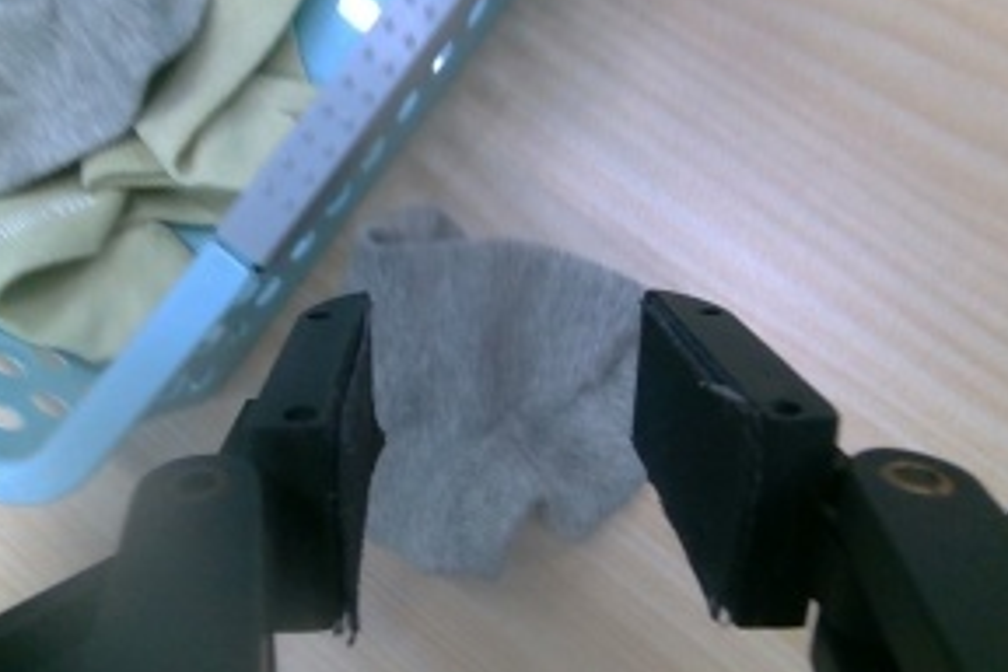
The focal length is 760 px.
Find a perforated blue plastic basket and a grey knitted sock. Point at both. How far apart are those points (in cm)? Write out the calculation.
Perforated blue plastic basket: pixel (22, 414), depth ≈ 16.0 cm
Grey knitted sock: pixel (505, 320), depth ≈ 20.3 cm
Offset in the image plane ≈ 10.7 cm
Depth offset = 20.3 − 16.0 = 4.3 cm
Total distance = √(offset in the image plane² + depth offset²) = √(10.7² + 4.3²) = 11.5 cm
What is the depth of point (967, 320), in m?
0.193
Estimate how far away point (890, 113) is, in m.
0.197
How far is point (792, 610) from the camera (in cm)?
7.6
